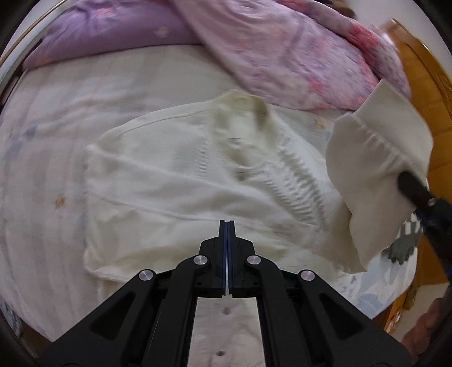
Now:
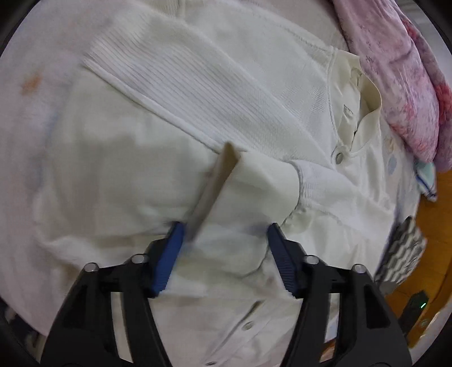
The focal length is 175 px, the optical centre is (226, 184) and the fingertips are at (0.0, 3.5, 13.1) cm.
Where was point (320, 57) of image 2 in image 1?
[198, 118]
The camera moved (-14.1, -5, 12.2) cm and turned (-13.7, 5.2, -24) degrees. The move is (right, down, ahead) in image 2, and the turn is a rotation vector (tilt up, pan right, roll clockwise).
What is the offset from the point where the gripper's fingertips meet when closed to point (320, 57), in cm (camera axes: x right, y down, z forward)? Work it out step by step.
Same point in image 1: (198, 118)
Lens distortion: too large to triangulate
Depth ≈ 17.3 cm
Right of the camera ≈ 13.5 cm
Down from the camera ≈ -18.3 cm
Offset = (right, down, depth) − fingertips = (13.5, -18.3, 17.3) − (0.0, 3.5, 13.1) = (13.5, -21.8, 4.2) cm
If I closed now, would that point be between the fingertips? no
